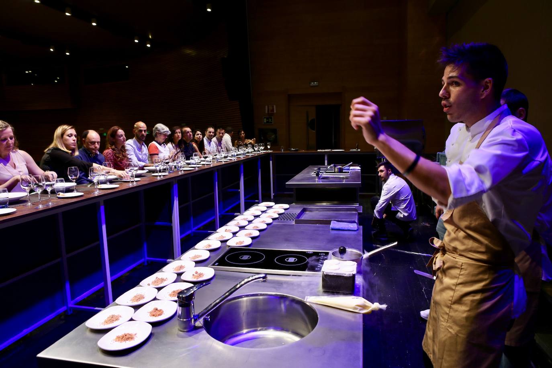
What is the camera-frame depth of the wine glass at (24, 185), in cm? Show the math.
Edges: (28, 174), (27, 205)
Actual size parallel to the image plane ≈ 22.1 cm
Apparent size = √((28 − 27)² + (205 − 174)²) = 31 px
Focal length ≈ 350 px
Distance from the camera = focal length × actual size ÷ apparent size = 350 × 22.1 ÷ 31 = 249.5 cm
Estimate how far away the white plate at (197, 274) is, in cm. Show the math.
Edges: (181, 274), (214, 274)
Actual size parallel to the image plane ≈ 13.9 cm
Apparent size = 214 − 181 = 33 px
Distance from the camera = focal length × actual size ÷ apparent size = 350 × 13.9 ÷ 33 = 147.4 cm
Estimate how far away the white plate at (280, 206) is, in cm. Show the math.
Edges: (272, 206), (289, 208)
Actual size parallel to the image plane ≈ 13.8 cm
Apparent size = √((289 − 272)² + (208 − 206)²) = 17 px
Distance from the camera = focal length × actual size ÷ apparent size = 350 × 13.8 ÷ 17 = 284.1 cm
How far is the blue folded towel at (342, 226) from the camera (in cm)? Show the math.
Edges: (330, 224), (358, 227)
Actual size parallel to the image plane ≈ 17.5 cm
Apparent size = √((358 − 330)² + (227 − 224)²) = 28 px
Distance from the camera = focal length × actual size ÷ apparent size = 350 × 17.5 ÷ 28 = 218.8 cm
